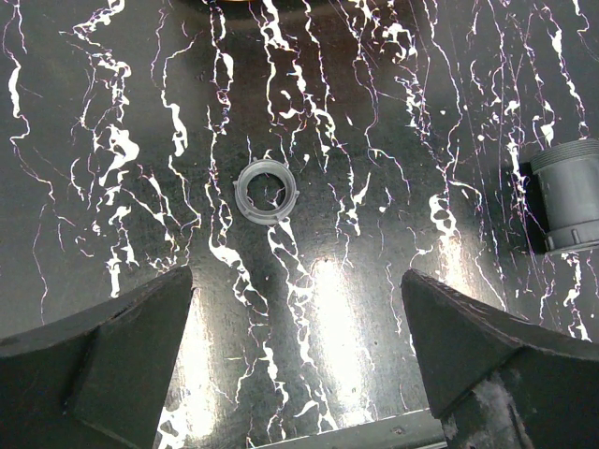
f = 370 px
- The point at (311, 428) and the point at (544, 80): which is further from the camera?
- The point at (544, 80)
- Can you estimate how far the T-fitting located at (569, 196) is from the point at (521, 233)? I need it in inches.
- 2.2 inches
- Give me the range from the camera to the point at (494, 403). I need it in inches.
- 3.1 inches
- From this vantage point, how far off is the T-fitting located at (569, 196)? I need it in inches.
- 13.3 inches
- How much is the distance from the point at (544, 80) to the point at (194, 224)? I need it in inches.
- 16.1 inches
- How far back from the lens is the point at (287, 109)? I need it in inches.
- 14.3 inches
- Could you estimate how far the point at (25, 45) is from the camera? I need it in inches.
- 13.4 inches
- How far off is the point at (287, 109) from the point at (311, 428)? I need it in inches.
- 11.9 inches
